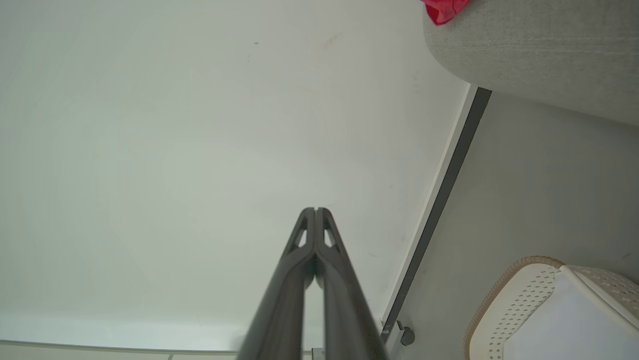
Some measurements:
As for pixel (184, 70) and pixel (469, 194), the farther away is pixel (469, 194).
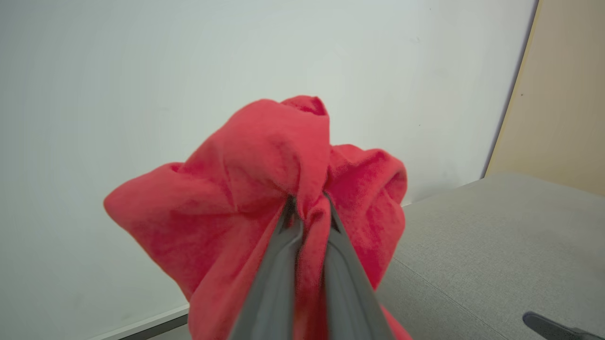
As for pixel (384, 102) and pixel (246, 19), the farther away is pixel (384, 102).
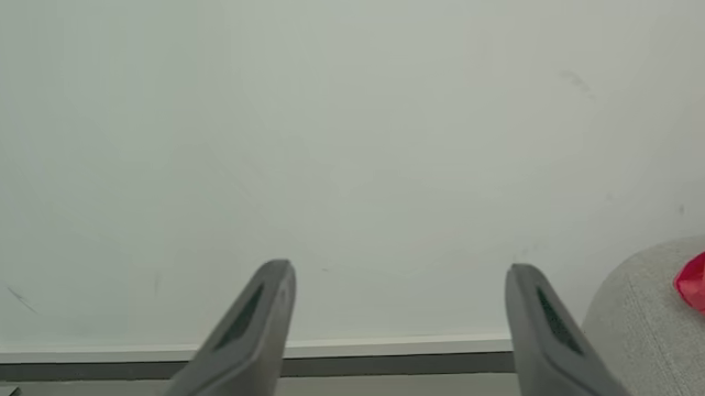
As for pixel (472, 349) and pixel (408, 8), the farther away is pixel (472, 349).
